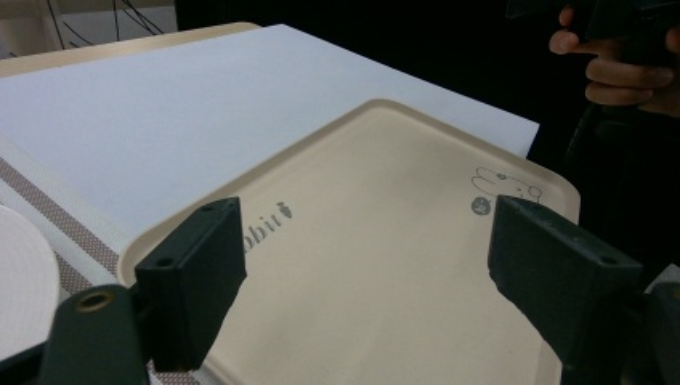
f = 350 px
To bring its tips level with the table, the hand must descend 13.4 centimeters.
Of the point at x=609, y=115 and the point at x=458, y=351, the point at x=609, y=115 is higher.
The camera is 21.0 centimeters above the table.
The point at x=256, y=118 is 0.0 centimeters above the table.
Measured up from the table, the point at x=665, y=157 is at 6.8 centimeters.
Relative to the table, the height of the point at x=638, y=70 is 15.0 centimeters.
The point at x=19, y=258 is 3.3 centimeters above the table.
